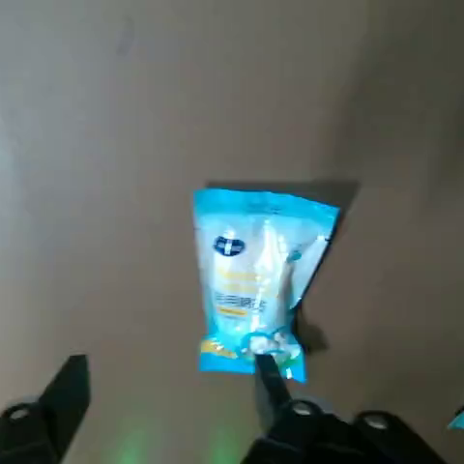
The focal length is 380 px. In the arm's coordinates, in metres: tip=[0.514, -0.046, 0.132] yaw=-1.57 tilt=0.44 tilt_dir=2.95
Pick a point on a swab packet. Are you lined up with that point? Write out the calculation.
Swab packet: pixel (263, 241)
Going straight down, the gripper lands at: (197, 220)
Error right in the picture: about 0.045 m
Error up in the picture: about -0.012 m
Picture right, in the arm's axes = (cos(yaw), sin(yaw)) = (cos(-1.57), sin(-1.57)) = (0.001, -1.000)
Picture up, in the arm's axes = (-sin(yaw), cos(yaw)) = (1.000, 0.001)
Move = error right * picture right + error up * picture up = 0.045 * (0.001, -1.000) + (-0.012) * (1.000, 0.001) = (-0.012, -0.045) m
Target = tip + move = (0.514, -0.046) + (-0.012, -0.045) = (0.502, -0.091) m
Distance to move = sqrt((-0.012)^2 + (-0.045)^2) = 0.047 m
Lined up (within 0.02 m)? 0.047 >= 0.02, so no
